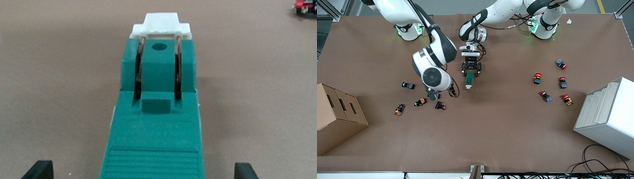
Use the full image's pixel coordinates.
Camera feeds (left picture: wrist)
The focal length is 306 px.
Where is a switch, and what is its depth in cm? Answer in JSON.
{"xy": [154, 156], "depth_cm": 13.3}
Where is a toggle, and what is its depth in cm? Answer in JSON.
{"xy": [161, 24], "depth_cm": 20.3}
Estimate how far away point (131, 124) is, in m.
0.149
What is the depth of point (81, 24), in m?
0.324
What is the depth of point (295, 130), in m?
0.190
